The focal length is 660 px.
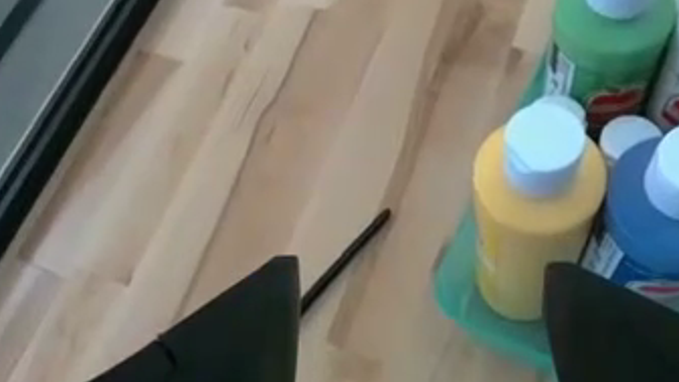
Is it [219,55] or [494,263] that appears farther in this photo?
[219,55]

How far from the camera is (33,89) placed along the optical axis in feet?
5.487

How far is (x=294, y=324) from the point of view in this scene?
100 mm

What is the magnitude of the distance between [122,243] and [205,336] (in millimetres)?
371

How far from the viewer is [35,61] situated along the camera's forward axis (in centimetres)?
171.2

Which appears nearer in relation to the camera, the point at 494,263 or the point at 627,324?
the point at 627,324

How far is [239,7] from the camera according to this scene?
0.491 meters

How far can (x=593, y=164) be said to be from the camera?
9.39 inches

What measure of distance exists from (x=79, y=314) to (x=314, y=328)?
150 mm

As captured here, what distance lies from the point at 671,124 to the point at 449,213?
0.136m

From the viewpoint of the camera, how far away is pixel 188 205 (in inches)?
16.91

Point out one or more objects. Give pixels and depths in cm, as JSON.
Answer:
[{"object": "yellow bottle", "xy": [538, 215], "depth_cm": 23.9}]

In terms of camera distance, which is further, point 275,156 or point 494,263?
point 275,156

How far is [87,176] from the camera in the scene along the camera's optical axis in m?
0.454

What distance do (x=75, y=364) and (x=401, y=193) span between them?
22.1cm

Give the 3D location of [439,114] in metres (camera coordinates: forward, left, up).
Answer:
(0.420, -0.065, 0.050)

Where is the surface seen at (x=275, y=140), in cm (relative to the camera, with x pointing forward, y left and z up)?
(43.6, 4.2, 3.4)

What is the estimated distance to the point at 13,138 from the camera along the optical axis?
1.618 m
